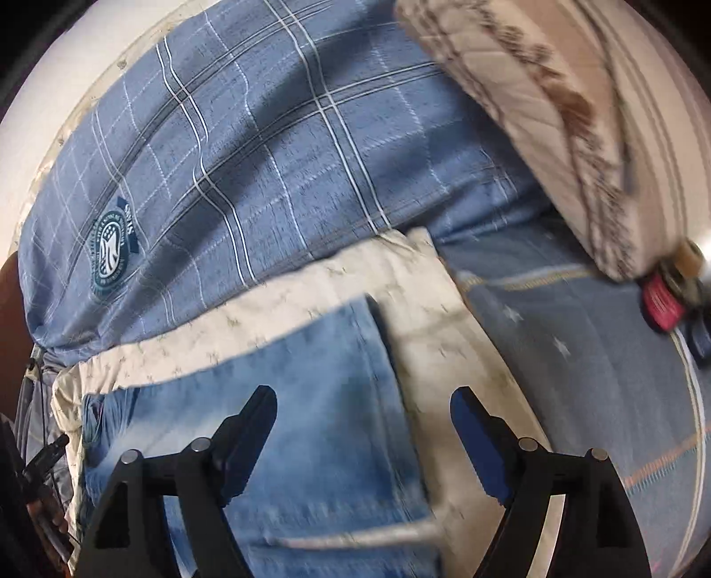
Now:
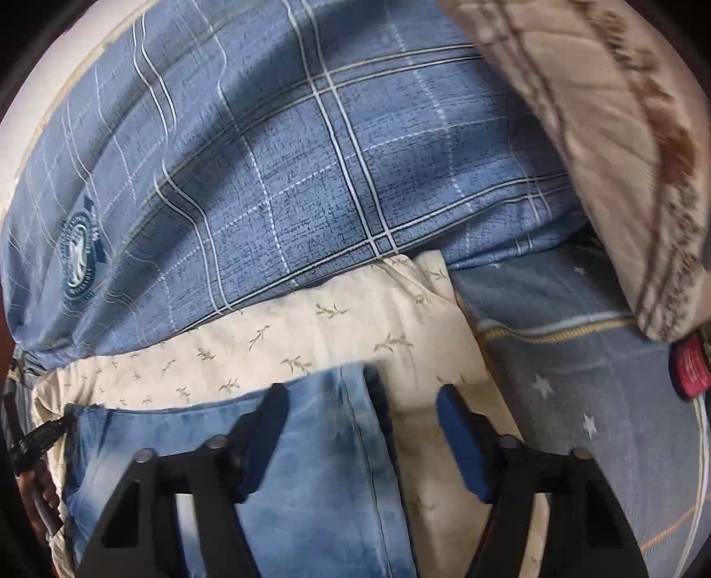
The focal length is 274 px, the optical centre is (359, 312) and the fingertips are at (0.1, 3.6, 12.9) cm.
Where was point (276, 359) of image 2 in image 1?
[297, 312]
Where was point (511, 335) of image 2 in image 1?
[487, 283]
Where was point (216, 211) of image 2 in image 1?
[243, 204]
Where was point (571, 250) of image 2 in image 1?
[541, 222]
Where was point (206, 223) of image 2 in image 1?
[235, 214]
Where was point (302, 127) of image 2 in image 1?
[311, 136]
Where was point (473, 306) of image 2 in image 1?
[453, 264]
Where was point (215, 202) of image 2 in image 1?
[242, 197]
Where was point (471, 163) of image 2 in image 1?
[445, 156]
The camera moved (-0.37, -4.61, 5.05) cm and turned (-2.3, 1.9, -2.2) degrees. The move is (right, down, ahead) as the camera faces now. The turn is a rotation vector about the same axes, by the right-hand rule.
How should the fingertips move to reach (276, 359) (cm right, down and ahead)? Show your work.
In image 1: (297, 312)
Lens distortion: small
Corrected for the turn = (297, 312) rotated by (2.3, -1.9, 2.2) degrees = (288, 298)
Disparity in y = 298 - 359 = -61 px
Pixels from centre = 298 - 312 = -14 px
Depth = (focal length * move down - pixels from centre * move ahead) / disparity = (274 * (-4.61) - (-14) * 5.05) / (-61) = (-1263.14 - (-70.7)) / (-61) = -1192.44 / (-61) = 19.5 cm
Right of the camera ≈ -6.1 cm
Down from the camera ≈ 3.5 cm
From the fingertips = (right, down, depth) - fingertips = (-6.1, 3.5, 19.5) - (0.1, 3.6, 12.9) = (-6.2, -0.1, 6.6) cm
Would the fingertips close on that exact spot? no
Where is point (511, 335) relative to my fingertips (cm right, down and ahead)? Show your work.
In image 1: (487, 283)
Lens distortion: too large to triangulate
Depth by eye ≈ 17.0 cm
Right of the camera ≈ 10.7 cm
Down from the camera ≈ 1.6 cm
From the fingertips = (right, down, depth) - fingertips = (10.7, 1.6, 17.0) - (0.1, 3.6, 12.9) = (10.6, -2.0, 4.1) cm
Would the fingertips close on that exact spot? no
